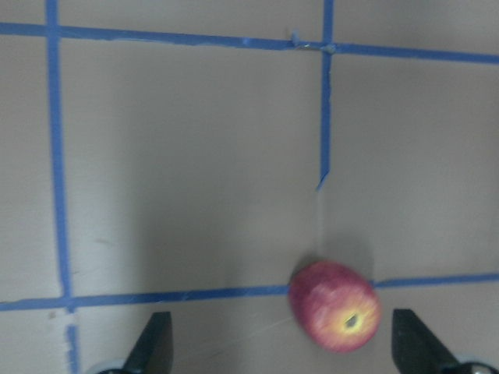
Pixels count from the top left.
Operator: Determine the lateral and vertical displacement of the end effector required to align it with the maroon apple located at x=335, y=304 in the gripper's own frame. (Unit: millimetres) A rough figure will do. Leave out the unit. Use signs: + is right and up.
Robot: (57, -56)
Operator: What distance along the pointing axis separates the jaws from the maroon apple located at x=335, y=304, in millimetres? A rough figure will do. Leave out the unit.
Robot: 138
